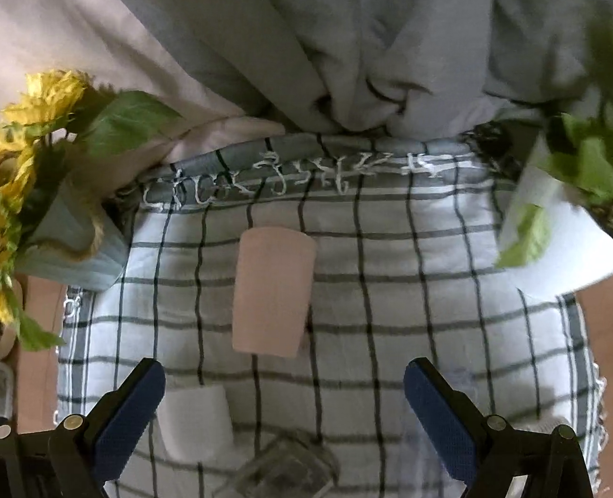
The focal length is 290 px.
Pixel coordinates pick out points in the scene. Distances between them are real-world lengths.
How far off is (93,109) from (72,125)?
0.027m

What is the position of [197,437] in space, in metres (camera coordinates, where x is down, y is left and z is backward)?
(0.148, 0.085, -0.183)

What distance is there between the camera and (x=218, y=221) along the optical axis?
34.3 cm

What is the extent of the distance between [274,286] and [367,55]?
0.231 m

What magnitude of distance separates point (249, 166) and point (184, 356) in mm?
229

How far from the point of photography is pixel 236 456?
0.718 ft

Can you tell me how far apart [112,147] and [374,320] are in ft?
0.971

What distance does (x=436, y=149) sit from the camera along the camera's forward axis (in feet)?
0.999

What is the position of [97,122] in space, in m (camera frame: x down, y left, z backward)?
(-0.129, 0.195, -0.208)

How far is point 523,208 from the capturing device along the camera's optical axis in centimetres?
17.6

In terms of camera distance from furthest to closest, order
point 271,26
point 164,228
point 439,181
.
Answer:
point 164,228 → point 439,181 → point 271,26

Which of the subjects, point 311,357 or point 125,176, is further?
point 125,176

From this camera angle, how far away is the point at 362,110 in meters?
0.301

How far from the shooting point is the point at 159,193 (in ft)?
1.169

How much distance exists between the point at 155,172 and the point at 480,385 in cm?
45.0

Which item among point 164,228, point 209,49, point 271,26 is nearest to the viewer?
point 271,26

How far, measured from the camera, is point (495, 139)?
0.281 meters

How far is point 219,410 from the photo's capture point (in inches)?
8.12

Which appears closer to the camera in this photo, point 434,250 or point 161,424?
point 161,424

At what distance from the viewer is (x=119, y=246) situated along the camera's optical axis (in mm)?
325

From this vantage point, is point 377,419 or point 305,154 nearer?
point 377,419

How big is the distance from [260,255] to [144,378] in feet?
0.541

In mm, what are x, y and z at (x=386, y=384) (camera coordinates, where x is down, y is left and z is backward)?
(121, -75, -238)
